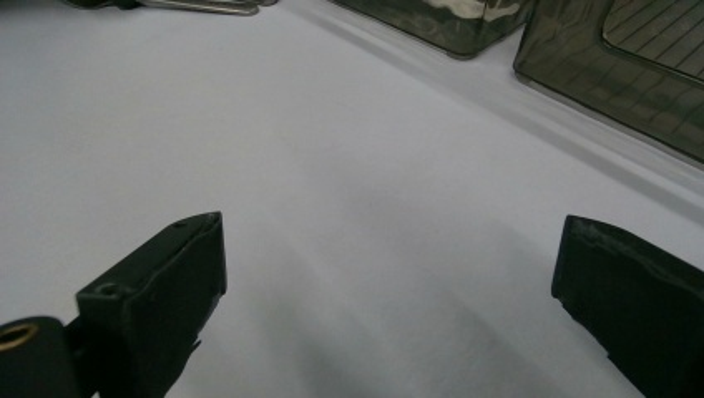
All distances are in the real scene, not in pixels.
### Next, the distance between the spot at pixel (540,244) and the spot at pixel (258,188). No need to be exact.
116 mm

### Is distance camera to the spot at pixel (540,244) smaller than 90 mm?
No

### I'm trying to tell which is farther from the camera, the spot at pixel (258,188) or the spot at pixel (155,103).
The spot at pixel (155,103)

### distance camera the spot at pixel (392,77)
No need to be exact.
203 mm

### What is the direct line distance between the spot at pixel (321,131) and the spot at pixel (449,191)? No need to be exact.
70 mm

